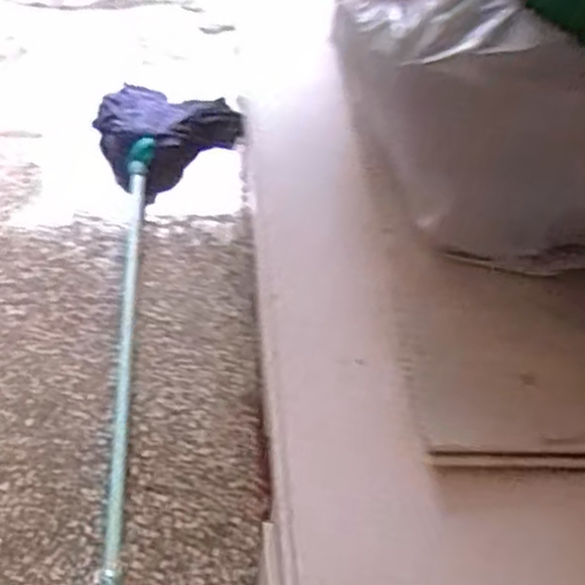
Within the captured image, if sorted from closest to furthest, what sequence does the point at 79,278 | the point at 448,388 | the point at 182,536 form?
the point at 448,388
the point at 182,536
the point at 79,278

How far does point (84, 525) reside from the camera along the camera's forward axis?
3.768ft

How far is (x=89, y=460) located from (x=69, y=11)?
140.5cm

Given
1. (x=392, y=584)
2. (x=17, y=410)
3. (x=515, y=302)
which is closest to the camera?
(x=392, y=584)

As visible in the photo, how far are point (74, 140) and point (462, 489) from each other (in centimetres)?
185.8

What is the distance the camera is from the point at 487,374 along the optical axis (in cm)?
40.4

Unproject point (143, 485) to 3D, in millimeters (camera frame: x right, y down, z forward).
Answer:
(-234, 303, 1201)

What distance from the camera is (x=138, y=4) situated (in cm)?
205.0

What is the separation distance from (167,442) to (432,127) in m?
0.917

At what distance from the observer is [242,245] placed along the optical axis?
1.522 m

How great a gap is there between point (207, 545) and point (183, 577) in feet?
0.187

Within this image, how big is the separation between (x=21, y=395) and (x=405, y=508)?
3.514 feet

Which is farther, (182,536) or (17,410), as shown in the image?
(17,410)

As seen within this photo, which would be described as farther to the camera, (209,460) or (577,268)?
(209,460)

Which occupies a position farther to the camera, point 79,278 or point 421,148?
point 79,278

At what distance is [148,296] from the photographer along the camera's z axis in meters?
1.447

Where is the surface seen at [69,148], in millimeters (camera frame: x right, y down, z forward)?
(-598, -387, 2023)

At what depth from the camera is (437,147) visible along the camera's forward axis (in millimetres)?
451

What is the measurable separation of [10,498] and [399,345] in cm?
94.5

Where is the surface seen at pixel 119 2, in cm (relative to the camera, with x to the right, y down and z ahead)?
(-48.4, -81.2, 210.5)

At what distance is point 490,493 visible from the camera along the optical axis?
366 mm

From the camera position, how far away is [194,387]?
1.311 meters

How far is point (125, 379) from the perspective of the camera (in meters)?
1.321
